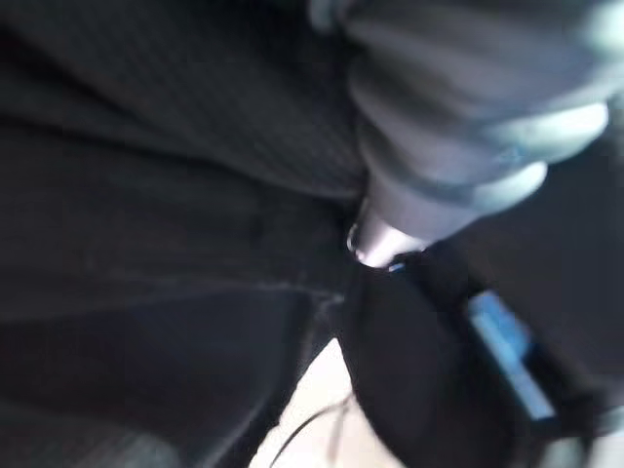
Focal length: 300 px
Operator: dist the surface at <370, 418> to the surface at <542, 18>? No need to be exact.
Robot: 12cm
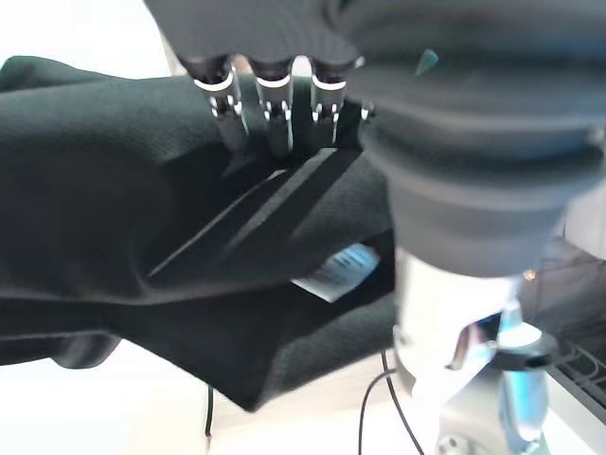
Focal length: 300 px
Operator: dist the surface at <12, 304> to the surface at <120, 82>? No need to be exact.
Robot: 11cm
